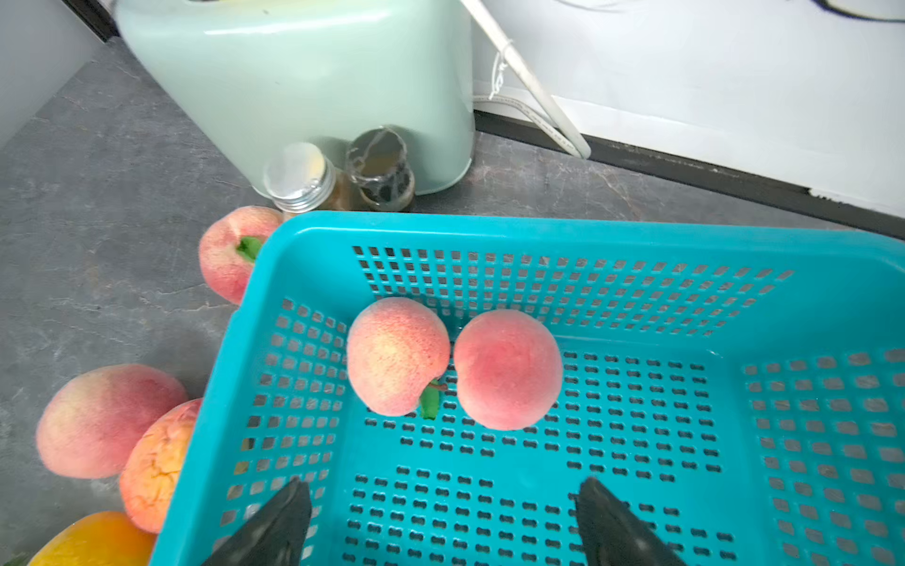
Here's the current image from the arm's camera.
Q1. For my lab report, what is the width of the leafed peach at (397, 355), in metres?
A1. Around 0.063 m.

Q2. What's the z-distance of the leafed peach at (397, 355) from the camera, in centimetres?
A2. Around 19.3 cm.

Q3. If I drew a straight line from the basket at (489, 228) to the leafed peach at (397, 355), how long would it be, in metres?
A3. Around 0.090 m.

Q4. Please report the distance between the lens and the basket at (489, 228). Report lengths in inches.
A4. Around 7.0 in.

